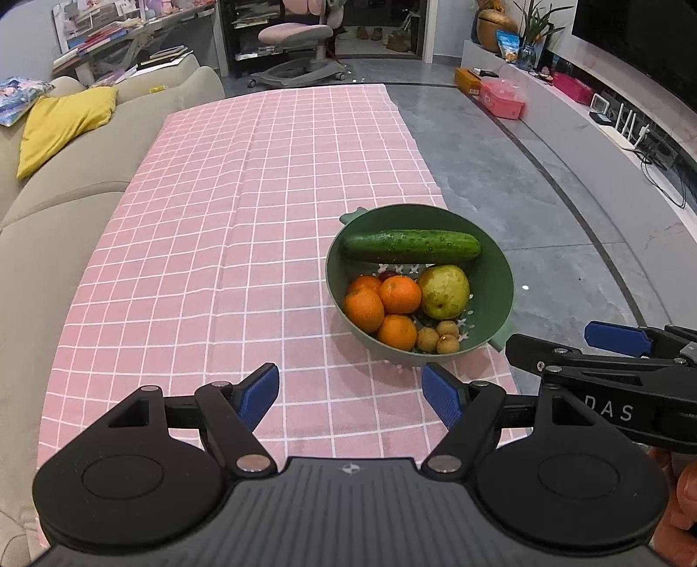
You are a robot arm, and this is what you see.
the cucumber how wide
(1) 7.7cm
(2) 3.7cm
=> 2
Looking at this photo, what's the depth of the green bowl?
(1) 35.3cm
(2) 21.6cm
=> 1
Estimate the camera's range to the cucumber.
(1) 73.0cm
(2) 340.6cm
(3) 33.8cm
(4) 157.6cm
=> 3
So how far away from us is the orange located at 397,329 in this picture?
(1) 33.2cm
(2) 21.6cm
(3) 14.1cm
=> 1
